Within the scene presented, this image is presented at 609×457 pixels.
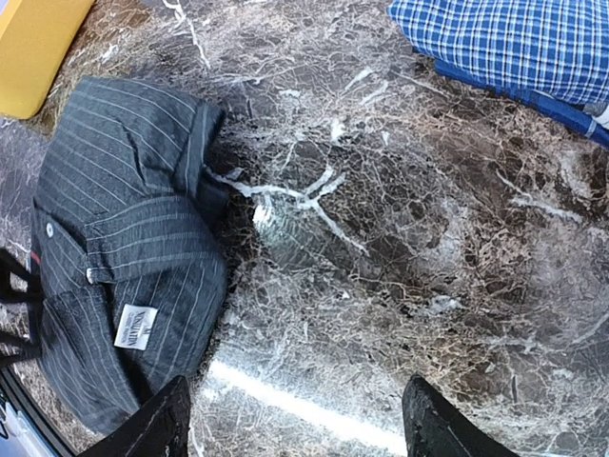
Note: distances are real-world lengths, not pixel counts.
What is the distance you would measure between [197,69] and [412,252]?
8.86 inches

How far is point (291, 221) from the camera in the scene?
0.20 meters

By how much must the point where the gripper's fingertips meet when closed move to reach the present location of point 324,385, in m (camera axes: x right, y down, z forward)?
(0.016, 0.040, 0.083)

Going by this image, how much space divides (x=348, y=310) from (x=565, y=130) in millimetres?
173

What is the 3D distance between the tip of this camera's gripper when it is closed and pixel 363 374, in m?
0.09

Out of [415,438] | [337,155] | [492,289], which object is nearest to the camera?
[415,438]

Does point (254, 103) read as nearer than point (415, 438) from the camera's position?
No

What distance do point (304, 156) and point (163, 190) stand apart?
0.09 metres

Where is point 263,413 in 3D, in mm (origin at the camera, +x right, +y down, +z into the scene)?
(-21, 119, 187)

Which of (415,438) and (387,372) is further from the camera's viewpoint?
(387,372)

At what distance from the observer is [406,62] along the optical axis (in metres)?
0.19

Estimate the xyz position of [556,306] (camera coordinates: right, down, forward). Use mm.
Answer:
(143, 42, 137)

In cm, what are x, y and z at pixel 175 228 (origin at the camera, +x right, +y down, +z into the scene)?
(-6.9, 0.0, 17.8)

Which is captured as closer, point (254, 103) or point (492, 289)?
point (492, 289)

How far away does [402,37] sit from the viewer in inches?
7.43

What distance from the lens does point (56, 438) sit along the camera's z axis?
269mm

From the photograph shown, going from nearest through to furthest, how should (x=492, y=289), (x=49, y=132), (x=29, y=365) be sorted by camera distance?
(x=492, y=289), (x=29, y=365), (x=49, y=132)

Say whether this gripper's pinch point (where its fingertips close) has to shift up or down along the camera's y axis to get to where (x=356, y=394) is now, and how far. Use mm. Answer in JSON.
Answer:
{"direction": "down", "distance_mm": 43}

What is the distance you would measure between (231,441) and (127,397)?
3.05 inches

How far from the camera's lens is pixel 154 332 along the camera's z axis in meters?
0.19

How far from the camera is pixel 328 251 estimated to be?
0.19 metres

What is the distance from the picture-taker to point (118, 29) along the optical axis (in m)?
0.32

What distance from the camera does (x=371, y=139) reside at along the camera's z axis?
0.19 m

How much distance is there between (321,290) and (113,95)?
20.4 cm

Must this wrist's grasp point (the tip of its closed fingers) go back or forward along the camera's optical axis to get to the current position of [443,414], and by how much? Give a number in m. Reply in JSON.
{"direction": "back", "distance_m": 0.027}

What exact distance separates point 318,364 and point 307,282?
0.05m

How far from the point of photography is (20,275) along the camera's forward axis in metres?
0.25
